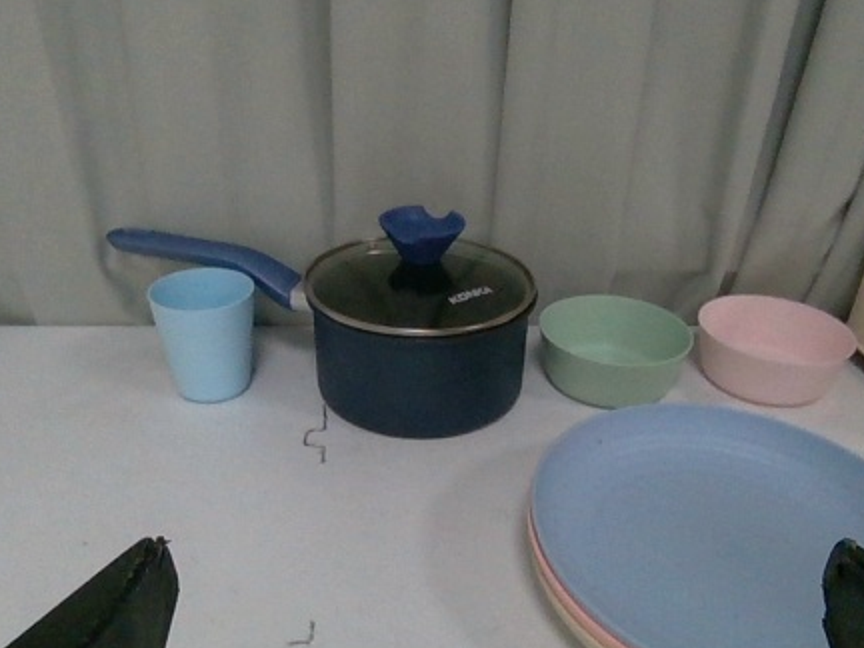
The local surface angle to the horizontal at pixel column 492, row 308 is 15°.
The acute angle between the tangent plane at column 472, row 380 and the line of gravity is 7°.
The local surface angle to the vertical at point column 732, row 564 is 88°.
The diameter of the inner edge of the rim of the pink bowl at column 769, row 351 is 4 inches.
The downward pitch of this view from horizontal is 26°.
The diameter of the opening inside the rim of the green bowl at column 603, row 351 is 5 inches.
